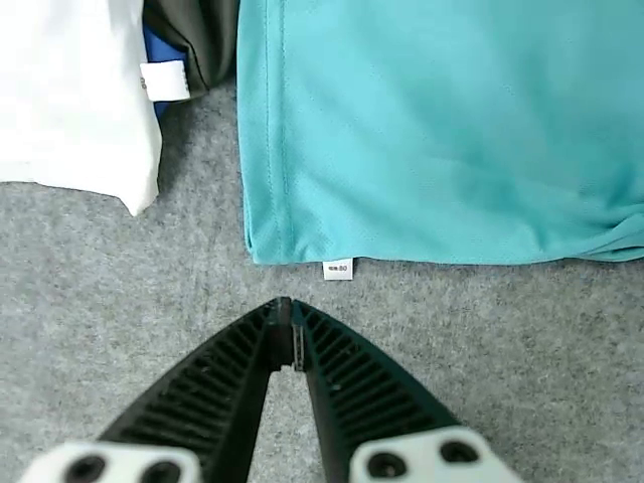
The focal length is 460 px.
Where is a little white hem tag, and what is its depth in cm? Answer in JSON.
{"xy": [336, 269], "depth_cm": 22.0}
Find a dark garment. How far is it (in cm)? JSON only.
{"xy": [190, 40], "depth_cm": 18.2}
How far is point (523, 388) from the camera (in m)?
0.23
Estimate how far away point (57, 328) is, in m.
0.23
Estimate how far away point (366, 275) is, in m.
0.22
